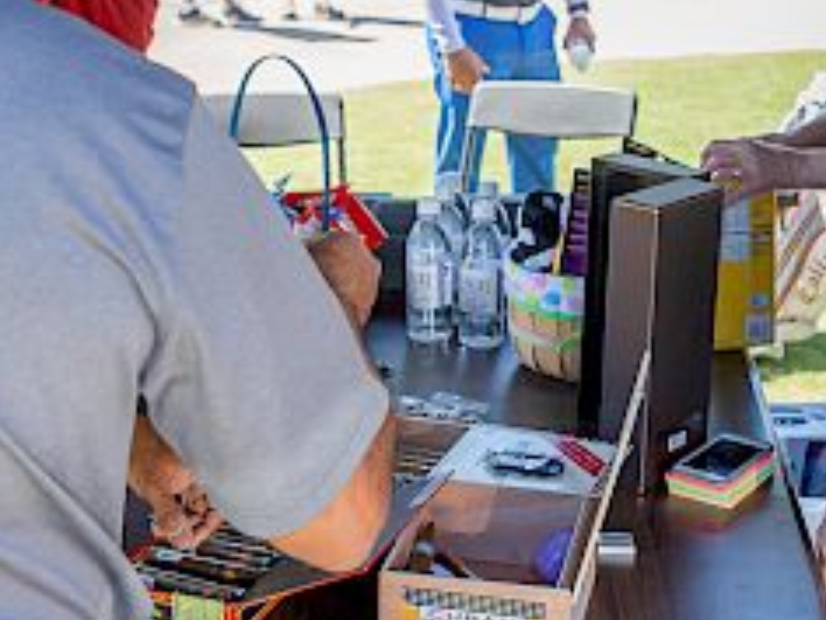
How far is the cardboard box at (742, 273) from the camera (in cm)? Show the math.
Edges: (746, 199), (743, 353)
Physical size ≈ 22.9 cm
Apparent size = √((746 − 743)² + (353 − 199)²) = 154 px
Focal length ≈ 1800 px
Distance = focal length × physical size ÷ apparent size = 1800 × 22.9 ÷ 154 = 267.7 cm
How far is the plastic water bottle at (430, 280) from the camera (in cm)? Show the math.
Edges: (430, 200), (430, 345)
Physical size ≈ 22.0 cm
Apparent size = 345 − 200 = 145 px
Distance = focal length × physical size ÷ apparent size = 1800 × 22.0 ÷ 145 = 273.1 cm
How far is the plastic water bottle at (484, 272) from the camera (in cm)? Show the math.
Edges: (481, 195), (480, 349)
Physical size ≈ 23.4 cm
Apparent size = √((481 − 480)² + (349 − 195)²) = 154 px
Distance = focal length × physical size ÷ apparent size = 1800 × 23.4 ÷ 154 = 273.5 cm
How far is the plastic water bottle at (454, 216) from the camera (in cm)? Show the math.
Edges: (450, 173), (456, 259)
Physical size ≈ 13.5 cm
Apparent size = √((456 − 450)² + (259 − 173)²) = 86 px
Distance = focal length × physical size ÷ apparent size = 1800 × 13.5 ÷ 86 = 282.6 cm
